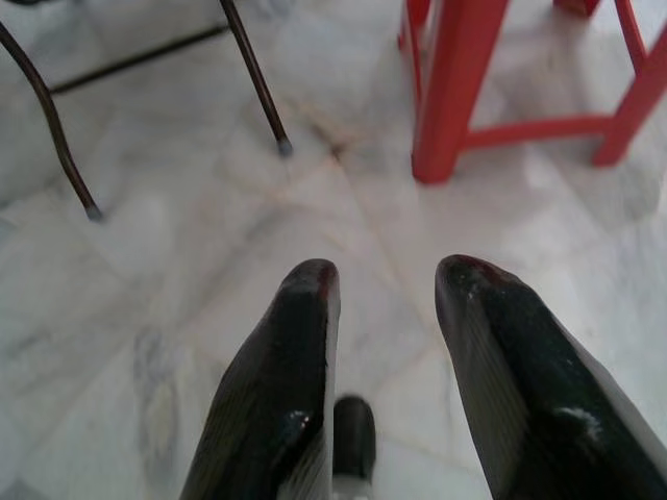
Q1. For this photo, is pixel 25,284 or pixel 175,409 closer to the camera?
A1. pixel 175,409

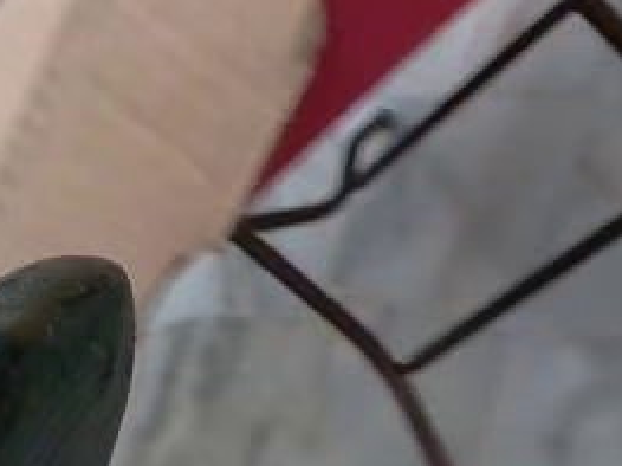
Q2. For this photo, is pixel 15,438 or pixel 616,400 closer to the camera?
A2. pixel 15,438

